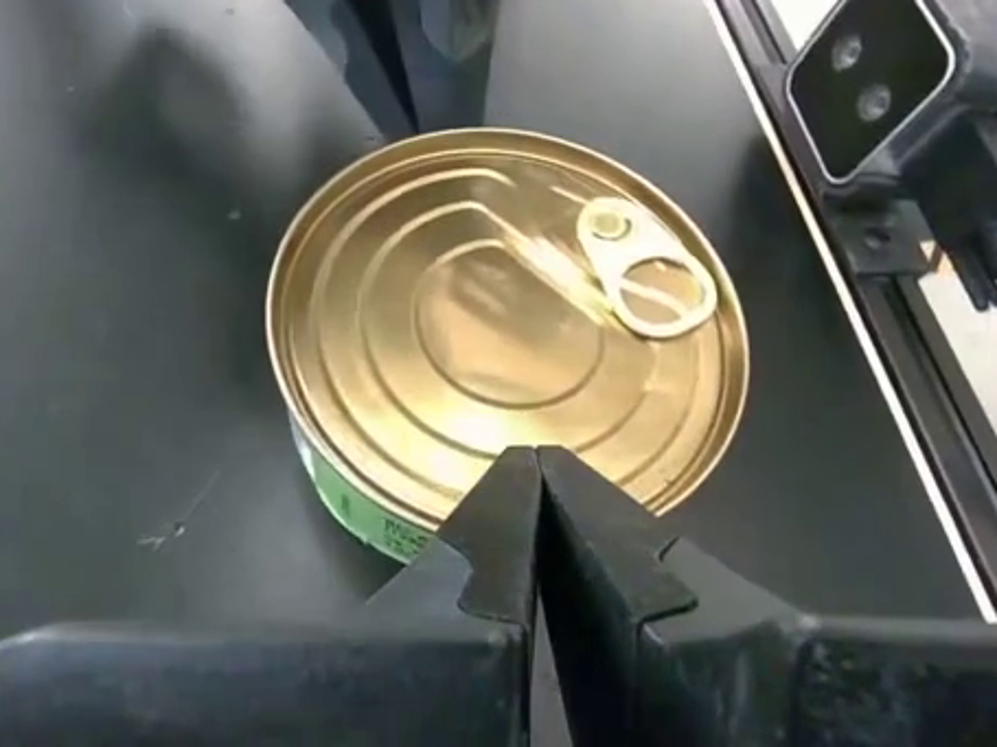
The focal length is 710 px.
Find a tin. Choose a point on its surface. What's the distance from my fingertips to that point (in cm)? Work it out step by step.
Where the fingertips would meet: pixel (541, 483), depth ~ 11.0 cm
Tin: pixel (502, 301), depth ~ 12.3 cm
Ahead = object depth - fingertip depth = 12.3 - 11.0 = 1.3 cm
Right of the fingertips ~ -0.5 cm
Down from the fingertips ~ -2.9 cm
Straight-line distance = sqrt(ahead**2 + right**2 + down**2) = sqrt(1.3**2 + (-0.5)**2 + (-2.9)**2) = 3.2 cm
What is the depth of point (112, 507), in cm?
13.2
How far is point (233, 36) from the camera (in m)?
0.192
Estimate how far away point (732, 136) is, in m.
0.203
